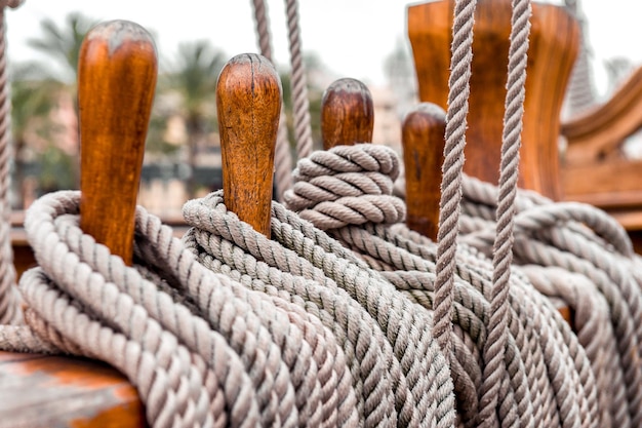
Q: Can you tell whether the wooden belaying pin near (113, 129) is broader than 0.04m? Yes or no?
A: yes
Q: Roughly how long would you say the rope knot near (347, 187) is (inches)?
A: 3.8in
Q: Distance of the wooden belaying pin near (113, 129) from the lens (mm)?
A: 850mm
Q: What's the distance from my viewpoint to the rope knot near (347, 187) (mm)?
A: 912mm
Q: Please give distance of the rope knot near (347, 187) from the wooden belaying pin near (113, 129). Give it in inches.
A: 8.0in
